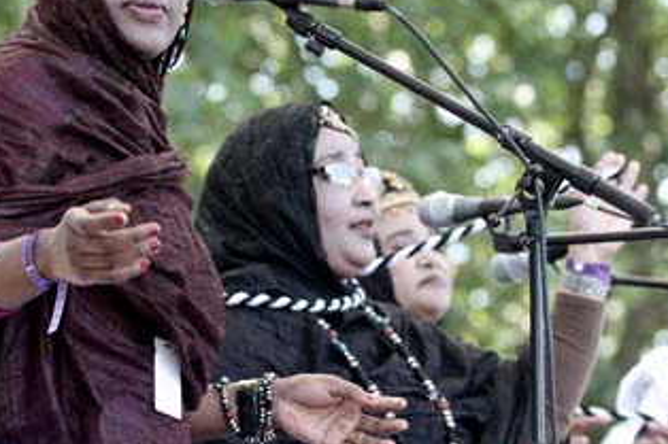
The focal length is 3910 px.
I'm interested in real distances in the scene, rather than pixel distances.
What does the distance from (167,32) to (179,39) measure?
0.17 m

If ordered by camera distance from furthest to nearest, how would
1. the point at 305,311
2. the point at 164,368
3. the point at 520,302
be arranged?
1. the point at 520,302
2. the point at 305,311
3. the point at 164,368

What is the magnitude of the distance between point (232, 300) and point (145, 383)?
2.03 meters

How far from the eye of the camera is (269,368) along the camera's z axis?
7.99m

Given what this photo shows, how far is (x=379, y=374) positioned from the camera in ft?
27.3

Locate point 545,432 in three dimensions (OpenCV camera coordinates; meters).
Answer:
(0.35, 0.35, 6.44)

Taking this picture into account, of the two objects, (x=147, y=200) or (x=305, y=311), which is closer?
(x=147, y=200)

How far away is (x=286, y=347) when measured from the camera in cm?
811

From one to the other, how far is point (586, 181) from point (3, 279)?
1.42 meters

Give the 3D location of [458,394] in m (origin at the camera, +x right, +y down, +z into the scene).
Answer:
(0.27, 0.38, 8.58)

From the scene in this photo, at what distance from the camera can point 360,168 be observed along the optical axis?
8.52 metres

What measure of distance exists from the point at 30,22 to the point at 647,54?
17566 millimetres

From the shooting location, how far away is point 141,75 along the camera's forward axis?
21.1ft

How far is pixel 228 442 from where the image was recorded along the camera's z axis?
7946mm

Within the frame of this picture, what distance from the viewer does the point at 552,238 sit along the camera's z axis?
7.33 meters

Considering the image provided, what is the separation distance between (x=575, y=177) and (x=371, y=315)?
2.01 m

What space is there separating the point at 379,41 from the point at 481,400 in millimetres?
11598

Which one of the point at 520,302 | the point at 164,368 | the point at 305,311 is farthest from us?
the point at 520,302

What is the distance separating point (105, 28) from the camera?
6336mm

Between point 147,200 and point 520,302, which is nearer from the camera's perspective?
point 147,200

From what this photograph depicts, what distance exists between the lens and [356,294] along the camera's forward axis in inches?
334

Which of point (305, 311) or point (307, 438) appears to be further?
point (305, 311)

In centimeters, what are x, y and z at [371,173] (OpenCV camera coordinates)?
(9, -11, 913)
